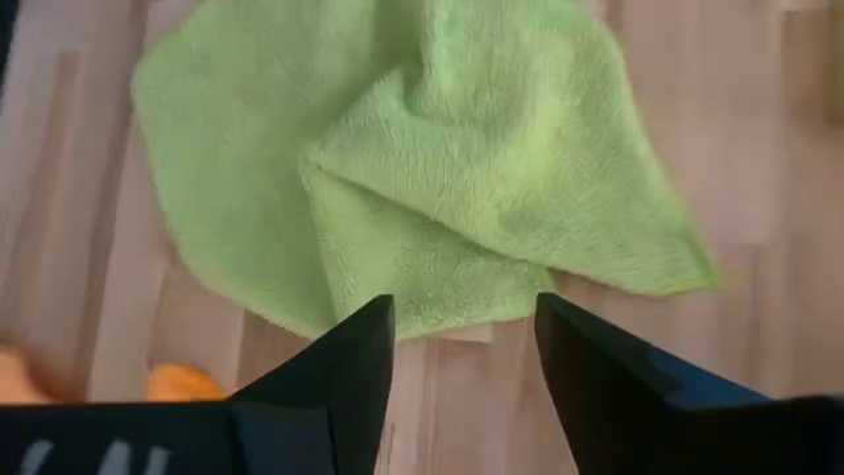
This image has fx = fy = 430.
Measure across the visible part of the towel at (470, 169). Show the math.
Actual size: about 27.4 cm
Endpoints: (153, 169), (662, 169)
Apparent size = 662 - 153 = 509 px
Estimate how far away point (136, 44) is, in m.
0.255
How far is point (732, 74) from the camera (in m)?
0.208
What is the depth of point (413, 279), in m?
0.216
